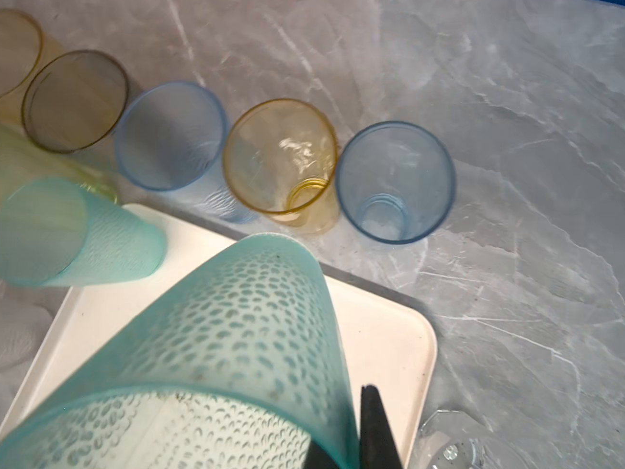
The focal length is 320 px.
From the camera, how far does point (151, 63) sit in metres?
0.44

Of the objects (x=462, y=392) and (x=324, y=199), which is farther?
(x=462, y=392)

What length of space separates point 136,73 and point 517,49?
19.07 inches

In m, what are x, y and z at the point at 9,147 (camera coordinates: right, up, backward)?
(-0.231, 0.064, -0.285)

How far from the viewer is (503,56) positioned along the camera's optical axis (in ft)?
1.18

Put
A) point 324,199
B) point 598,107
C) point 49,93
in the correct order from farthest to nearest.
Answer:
point 598,107 > point 49,93 > point 324,199

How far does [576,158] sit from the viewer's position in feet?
1.06

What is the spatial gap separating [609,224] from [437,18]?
30.8 cm

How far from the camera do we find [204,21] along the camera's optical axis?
0.44 m

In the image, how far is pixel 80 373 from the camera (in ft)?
0.26

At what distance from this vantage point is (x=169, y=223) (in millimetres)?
390

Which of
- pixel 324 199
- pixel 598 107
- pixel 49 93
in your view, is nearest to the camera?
pixel 324 199

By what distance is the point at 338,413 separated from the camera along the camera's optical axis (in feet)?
0.26

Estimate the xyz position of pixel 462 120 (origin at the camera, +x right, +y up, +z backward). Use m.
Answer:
(0.179, 0.127, -0.355)

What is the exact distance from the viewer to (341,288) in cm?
34.2

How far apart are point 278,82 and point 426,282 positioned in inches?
11.36

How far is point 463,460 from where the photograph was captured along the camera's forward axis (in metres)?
0.30

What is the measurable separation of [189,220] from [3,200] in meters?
0.14

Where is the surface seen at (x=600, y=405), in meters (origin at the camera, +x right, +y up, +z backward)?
(0.278, -0.154, -0.280)

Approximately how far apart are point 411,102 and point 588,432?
0.37 metres

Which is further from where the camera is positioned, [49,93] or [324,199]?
[49,93]

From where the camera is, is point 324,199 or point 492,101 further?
point 492,101

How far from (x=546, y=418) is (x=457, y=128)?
29.6cm
